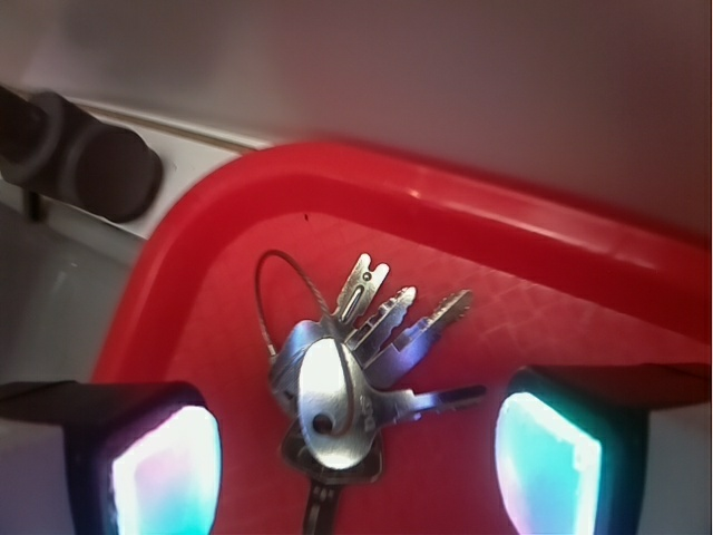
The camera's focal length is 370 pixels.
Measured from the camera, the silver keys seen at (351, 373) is 12 cm away.
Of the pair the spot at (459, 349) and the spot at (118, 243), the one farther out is the spot at (118, 243).
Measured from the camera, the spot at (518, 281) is 12 cm away.
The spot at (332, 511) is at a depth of 12 cm.
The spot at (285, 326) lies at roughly 13 cm from the camera.
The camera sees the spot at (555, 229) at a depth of 10 cm.
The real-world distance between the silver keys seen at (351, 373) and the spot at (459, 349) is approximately 4 cm.
